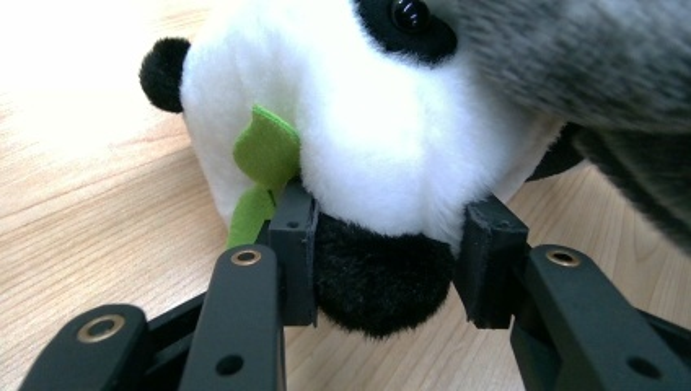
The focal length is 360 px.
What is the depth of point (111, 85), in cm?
17.7
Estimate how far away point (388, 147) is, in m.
0.09
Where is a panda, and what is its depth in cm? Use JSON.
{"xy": [421, 142], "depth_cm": 9.0}
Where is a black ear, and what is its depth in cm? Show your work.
Position in the image: (162, 64)
Endpoints: (158, 106), (167, 38)
Size in pixels = sqrt((167 - 158)^2 + (106 - 38)^2) = 69 px
True size: about 2.5 cm
Depth = focal length * true size / size in pixels = 360 * 2.5 / 69 = 13.0 cm
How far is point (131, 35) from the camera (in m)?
0.20
